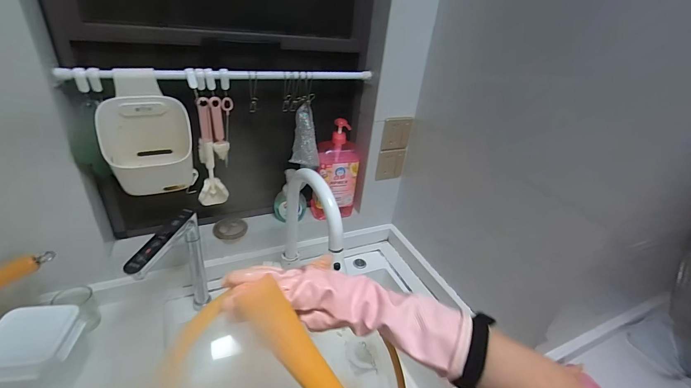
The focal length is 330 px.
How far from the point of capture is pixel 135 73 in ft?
1.957

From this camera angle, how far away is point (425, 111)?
1100mm

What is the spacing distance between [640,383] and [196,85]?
4.033ft

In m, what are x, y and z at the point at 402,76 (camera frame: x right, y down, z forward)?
(0.170, -0.353, 0.975)

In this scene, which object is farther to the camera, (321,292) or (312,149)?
(312,149)

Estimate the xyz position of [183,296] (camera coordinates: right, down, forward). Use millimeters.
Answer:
(-396, 253, 799)

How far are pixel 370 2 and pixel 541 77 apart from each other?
0.499 m

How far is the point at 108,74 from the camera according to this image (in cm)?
58.0

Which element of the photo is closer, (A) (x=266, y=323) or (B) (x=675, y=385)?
(A) (x=266, y=323)

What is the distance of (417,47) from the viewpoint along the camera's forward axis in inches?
35.65

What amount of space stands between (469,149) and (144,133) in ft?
2.936

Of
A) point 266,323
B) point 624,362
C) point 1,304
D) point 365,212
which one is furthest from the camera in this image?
point 365,212

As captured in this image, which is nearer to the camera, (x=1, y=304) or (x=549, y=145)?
(x=1, y=304)

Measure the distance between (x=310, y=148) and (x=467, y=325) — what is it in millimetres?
565

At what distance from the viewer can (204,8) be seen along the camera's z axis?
2.415 feet

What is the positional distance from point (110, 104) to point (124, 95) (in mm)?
30

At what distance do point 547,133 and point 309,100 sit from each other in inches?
26.66

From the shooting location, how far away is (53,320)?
579mm

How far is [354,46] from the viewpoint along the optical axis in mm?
791

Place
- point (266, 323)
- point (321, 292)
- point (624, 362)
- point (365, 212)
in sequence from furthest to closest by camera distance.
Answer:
point (365, 212) > point (624, 362) > point (321, 292) > point (266, 323)

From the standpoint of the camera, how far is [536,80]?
891mm

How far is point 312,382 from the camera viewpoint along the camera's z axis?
1.031ft

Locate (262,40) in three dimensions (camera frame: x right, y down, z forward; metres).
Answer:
(-0.175, -0.323, 0.685)
